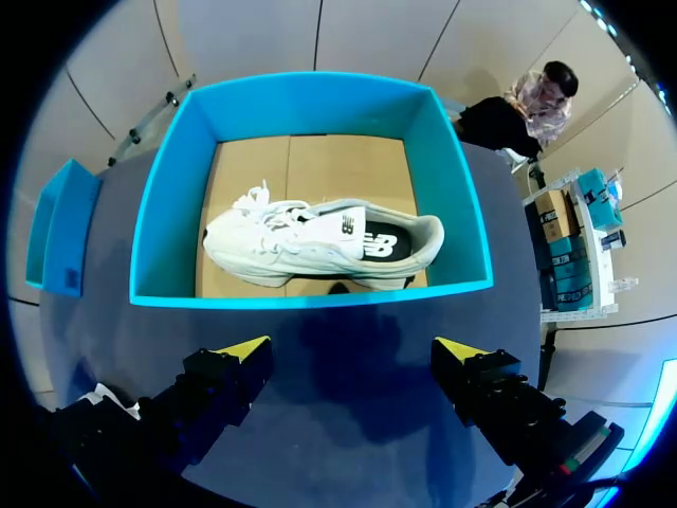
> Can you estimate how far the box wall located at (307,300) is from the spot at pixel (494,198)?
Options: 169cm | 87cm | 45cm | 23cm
45cm
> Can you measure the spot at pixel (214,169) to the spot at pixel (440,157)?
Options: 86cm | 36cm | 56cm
36cm
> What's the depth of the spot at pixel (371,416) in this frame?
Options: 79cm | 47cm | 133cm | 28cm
28cm
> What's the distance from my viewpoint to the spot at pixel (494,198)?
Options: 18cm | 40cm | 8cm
40cm
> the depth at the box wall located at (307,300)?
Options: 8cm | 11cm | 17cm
17cm
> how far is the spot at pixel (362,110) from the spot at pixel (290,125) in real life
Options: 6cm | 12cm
12cm
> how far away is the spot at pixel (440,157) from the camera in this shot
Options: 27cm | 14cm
27cm
